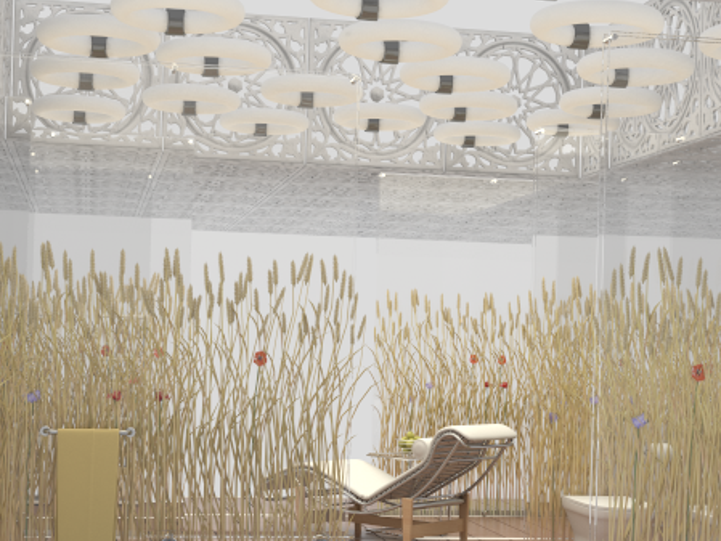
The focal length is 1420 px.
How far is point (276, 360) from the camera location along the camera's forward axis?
686 centimetres

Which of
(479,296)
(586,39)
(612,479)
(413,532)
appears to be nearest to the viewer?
(612,479)

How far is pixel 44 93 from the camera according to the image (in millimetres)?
6711

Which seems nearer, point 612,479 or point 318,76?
point 612,479

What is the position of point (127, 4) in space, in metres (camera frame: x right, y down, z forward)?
(-1.21, -1.38, 7.45)

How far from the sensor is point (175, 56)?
868cm

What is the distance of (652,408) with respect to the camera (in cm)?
588

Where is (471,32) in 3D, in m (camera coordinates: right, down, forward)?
(0.95, -2.04, 12.41)

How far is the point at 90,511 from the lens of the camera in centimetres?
657

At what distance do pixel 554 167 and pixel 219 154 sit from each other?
8.03 feet

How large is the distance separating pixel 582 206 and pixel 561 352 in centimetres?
88

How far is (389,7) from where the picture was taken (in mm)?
7454

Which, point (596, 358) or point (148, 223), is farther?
point (148, 223)

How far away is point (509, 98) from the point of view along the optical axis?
403 inches

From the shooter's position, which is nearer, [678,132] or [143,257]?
[678,132]

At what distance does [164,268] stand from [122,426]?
772 mm

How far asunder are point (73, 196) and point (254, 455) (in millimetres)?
1497

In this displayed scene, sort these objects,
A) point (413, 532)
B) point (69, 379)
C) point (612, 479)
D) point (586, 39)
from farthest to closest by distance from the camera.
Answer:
point (413, 532), point (586, 39), point (69, 379), point (612, 479)

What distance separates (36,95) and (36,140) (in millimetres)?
210

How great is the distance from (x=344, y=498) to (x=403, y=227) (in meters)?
4.24

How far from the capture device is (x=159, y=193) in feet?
22.3

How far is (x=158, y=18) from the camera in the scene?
7905 mm

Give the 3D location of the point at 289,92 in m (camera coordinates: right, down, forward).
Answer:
(-0.34, -0.86, 6.93)
